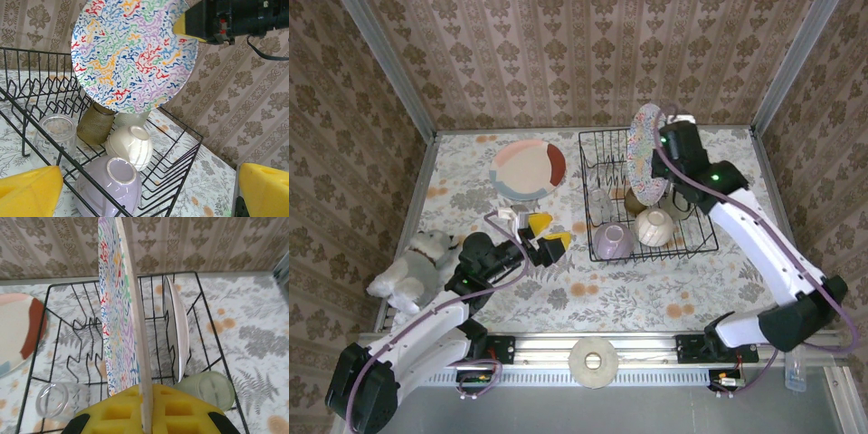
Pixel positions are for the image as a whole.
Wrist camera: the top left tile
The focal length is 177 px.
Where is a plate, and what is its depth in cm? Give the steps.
Location: (131, 53)
Edge pixels: (71, 56), (196, 56)
Size in pixels = 196 - 71 = 125 px
True size: about 25.0 cm
Distance = focal length * true size / size in pixels = 177 * 25.0 / 125 = 35.4 cm
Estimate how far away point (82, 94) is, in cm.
57.6
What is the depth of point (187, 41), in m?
0.311
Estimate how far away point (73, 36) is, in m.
0.360
